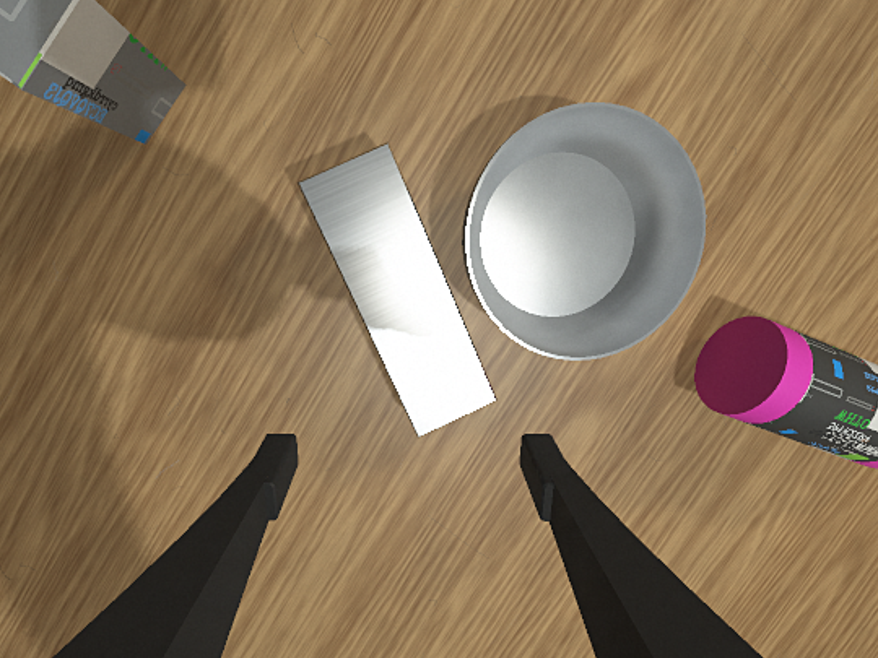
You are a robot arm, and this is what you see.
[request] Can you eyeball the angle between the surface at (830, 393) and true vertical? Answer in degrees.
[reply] 85
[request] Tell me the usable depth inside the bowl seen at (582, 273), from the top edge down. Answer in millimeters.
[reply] 30
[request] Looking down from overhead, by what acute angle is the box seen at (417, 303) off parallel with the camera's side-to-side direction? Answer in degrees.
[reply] 67
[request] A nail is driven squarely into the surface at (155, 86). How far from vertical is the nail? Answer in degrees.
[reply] 90
